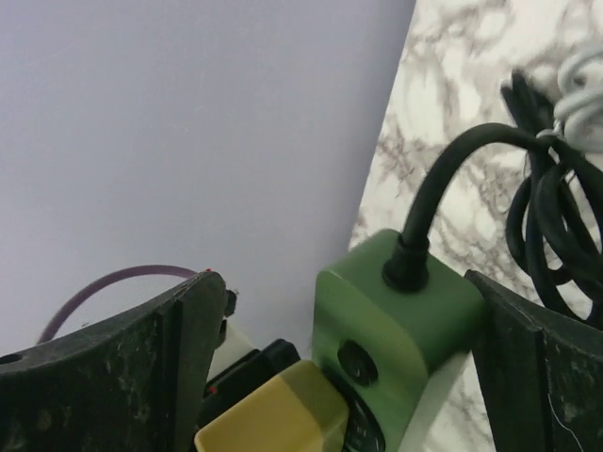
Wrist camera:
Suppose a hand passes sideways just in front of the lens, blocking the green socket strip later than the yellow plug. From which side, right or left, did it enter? left
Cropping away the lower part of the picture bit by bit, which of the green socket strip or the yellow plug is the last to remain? the green socket strip
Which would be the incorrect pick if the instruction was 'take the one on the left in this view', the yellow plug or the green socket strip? the green socket strip
